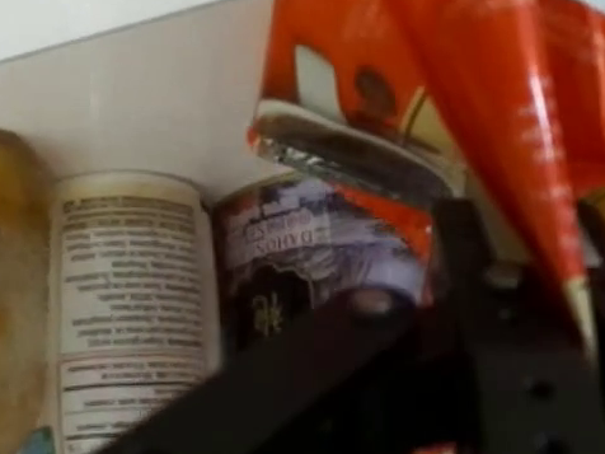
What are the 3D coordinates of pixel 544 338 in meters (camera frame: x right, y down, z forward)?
(0.029, 0.013, 0.110)

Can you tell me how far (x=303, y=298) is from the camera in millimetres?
286

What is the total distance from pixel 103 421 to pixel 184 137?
0.262 ft

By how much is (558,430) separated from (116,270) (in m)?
0.195

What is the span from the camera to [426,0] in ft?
0.460

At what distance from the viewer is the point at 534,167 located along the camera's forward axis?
0.420 ft

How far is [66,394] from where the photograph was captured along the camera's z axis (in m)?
0.259

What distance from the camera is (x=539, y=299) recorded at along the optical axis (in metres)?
0.126

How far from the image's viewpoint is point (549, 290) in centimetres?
12.6

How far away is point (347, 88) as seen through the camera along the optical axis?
0.541 feet

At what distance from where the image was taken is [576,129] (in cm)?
14.8

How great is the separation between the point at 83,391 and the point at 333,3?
5.72 inches

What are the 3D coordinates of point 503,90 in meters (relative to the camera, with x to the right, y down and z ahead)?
(0.029, -0.019, 0.130)

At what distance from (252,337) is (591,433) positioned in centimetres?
20.3

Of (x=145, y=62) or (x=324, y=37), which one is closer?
(x=324, y=37)

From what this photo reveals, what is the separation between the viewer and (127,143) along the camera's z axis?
0.264 m

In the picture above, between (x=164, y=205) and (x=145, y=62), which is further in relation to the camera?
(x=164, y=205)

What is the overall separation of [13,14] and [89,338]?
9.2cm

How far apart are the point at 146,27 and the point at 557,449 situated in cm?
14.9

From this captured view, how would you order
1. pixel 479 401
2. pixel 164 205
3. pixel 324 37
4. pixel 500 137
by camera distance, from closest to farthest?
pixel 479 401, pixel 500 137, pixel 324 37, pixel 164 205

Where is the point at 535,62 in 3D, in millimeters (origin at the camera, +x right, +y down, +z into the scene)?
(33, -23, 129)

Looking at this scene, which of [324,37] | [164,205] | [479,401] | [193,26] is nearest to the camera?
[479,401]

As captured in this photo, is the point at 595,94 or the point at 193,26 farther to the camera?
the point at 193,26
